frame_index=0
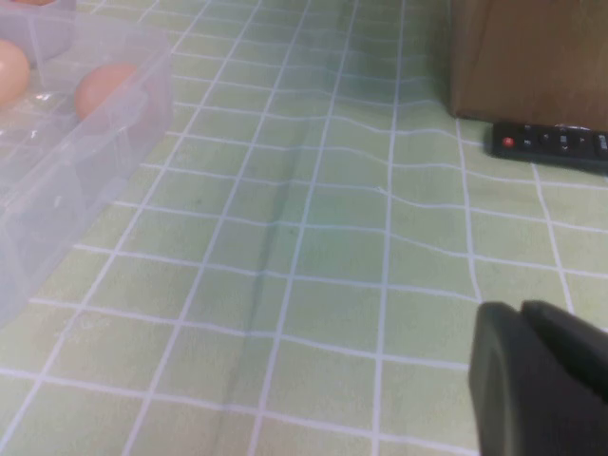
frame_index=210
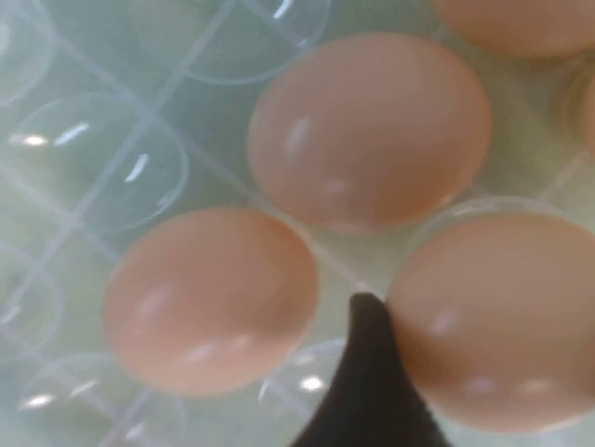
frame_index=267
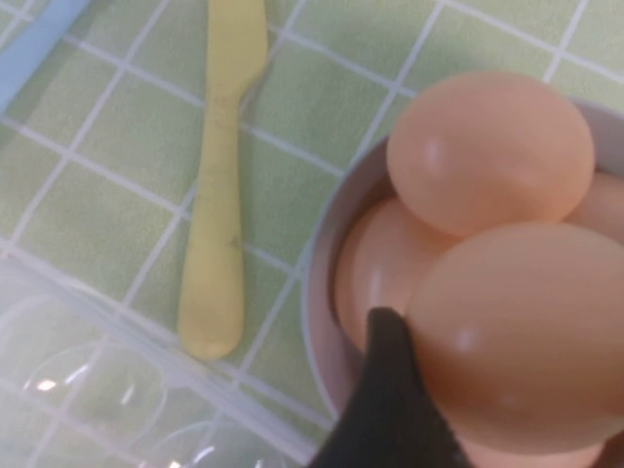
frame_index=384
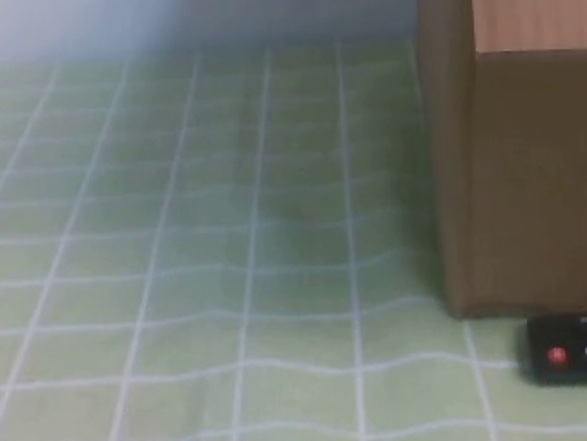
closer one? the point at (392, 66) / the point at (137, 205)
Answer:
The point at (137, 205).
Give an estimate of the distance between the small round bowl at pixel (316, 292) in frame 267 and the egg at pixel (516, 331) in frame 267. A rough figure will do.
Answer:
8 cm.
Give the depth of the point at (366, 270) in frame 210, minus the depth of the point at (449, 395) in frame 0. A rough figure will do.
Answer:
-9 cm.
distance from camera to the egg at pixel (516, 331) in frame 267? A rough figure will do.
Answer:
10 cm.
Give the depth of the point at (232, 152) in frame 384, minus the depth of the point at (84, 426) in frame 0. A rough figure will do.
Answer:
37 cm.
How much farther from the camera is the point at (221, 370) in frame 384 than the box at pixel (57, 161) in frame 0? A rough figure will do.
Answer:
17 cm.
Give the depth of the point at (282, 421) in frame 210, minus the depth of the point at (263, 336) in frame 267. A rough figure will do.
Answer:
-4 cm.
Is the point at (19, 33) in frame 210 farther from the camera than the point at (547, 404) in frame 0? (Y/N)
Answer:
Y.
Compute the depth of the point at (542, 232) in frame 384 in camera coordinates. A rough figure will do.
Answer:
42 cm.
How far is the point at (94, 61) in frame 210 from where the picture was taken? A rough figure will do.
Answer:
16 cm.
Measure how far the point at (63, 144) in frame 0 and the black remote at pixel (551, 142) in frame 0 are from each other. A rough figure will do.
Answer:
30 cm.
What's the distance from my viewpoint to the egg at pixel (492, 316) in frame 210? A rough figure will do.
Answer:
10 cm.
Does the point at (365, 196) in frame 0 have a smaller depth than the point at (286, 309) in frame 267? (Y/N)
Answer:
N.
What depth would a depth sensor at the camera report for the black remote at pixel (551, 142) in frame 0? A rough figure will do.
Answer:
38 cm.
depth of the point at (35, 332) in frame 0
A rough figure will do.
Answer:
26 cm.
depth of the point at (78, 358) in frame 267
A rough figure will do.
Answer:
21 cm.
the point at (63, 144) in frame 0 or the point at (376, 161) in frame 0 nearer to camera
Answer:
The point at (63, 144) in frame 0.
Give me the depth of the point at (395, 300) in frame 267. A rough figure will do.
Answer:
16 cm.
